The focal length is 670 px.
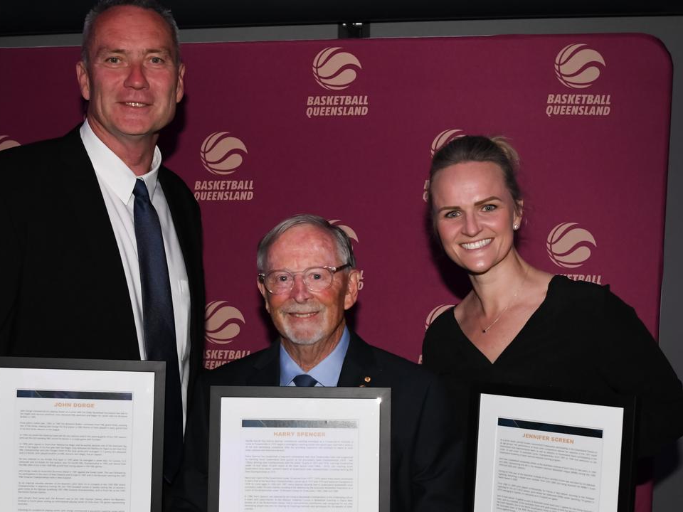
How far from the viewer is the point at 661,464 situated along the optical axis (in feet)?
14.0

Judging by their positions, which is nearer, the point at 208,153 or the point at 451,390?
the point at 451,390

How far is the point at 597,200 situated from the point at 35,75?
3.21 m

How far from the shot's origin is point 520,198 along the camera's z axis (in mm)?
2710

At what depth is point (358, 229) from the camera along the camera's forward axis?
12.2 ft

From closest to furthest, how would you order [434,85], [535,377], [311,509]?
[311,509]
[535,377]
[434,85]

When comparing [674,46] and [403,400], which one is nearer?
[403,400]

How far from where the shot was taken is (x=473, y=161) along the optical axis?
2.58 m

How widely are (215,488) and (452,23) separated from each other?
10.8 feet

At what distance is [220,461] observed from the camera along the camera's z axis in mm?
2019

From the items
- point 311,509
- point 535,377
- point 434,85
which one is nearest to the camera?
point 311,509

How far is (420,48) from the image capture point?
12.1 feet

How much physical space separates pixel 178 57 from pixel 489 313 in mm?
1615

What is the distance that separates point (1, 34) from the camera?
411 cm

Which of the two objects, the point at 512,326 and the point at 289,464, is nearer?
the point at 289,464

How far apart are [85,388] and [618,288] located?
278cm

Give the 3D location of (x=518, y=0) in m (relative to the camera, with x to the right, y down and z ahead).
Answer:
(0.99, -1.44, 3.86)

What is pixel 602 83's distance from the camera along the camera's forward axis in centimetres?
364

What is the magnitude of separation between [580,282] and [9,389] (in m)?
2.06

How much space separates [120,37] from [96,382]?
1298mm

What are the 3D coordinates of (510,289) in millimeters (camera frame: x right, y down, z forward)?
(671, 132, 2724)

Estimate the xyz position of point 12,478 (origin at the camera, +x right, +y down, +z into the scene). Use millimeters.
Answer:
(-995, 673, 1996)

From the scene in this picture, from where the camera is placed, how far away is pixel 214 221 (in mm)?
3772
